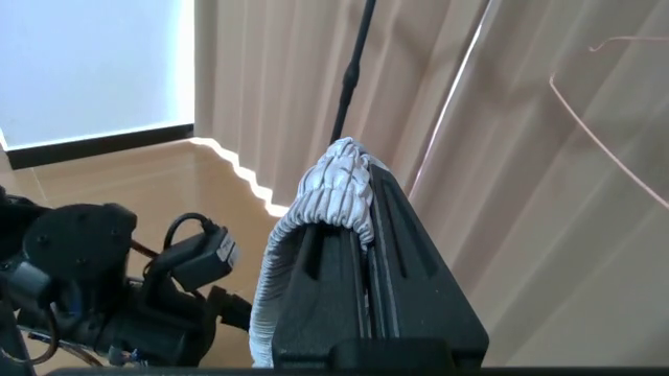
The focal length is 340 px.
Question: Estimate the distance between the camera and the spot at (179, 93).
Answer: 177.6 centimetres.

Question: From the camera's viewpoint, is the spot at (420, 36) closer in than the spot at (79, 46)? Return a boolean.
Answer: True

Question: Estimate how far from the lens the spot at (28, 180) is.
Answer: 138.6 centimetres.

Question: please estimate depth for the spot at (556, 170)
Answer: 75.0 centimetres.

